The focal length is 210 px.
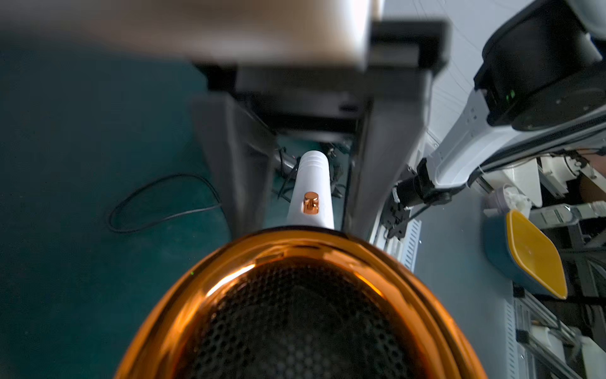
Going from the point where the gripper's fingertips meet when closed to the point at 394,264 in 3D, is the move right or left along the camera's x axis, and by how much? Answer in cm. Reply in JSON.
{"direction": "right", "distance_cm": 2.9}

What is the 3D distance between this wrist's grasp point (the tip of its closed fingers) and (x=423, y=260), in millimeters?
503

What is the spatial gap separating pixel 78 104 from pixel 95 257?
0.209 meters

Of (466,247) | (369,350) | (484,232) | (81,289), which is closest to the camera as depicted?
(369,350)

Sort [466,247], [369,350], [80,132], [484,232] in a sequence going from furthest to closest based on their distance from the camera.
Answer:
[484,232]
[466,247]
[80,132]
[369,350]

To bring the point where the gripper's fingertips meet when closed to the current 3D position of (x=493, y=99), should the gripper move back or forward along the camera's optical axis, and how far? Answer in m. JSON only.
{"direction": "forward", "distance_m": 0.174}

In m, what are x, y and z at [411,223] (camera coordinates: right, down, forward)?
(0.270, 0.091, 0.512)

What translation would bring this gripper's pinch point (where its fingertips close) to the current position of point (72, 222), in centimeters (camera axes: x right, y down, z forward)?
(-28.5, -0.4, 17.0)

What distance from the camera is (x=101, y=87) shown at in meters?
0.326

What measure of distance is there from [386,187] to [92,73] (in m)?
0.458

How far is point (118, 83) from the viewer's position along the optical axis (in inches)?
13.31

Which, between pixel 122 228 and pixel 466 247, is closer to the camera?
pixel 122 228

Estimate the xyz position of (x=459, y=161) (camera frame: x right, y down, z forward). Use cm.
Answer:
(26.3, -3.3, 34.8)

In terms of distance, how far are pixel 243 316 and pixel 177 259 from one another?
29.4cm

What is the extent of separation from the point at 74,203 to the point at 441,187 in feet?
1.867

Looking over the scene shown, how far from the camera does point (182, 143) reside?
0.350m

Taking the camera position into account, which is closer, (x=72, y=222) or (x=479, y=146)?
(x=72, y=222)

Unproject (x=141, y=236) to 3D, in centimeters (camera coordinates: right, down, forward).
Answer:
(-21.6, 6.8, 29.0)

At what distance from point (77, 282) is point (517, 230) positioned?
956 millimetres

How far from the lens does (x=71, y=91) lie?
0.308 m

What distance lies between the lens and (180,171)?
0.335 m

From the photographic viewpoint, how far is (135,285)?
0.894ft

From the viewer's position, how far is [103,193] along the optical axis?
287mm

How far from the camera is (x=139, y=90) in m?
0.347

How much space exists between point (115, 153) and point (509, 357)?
0.914m

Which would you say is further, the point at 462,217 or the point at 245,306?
the point at 462,217

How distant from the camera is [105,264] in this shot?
0.267 metres
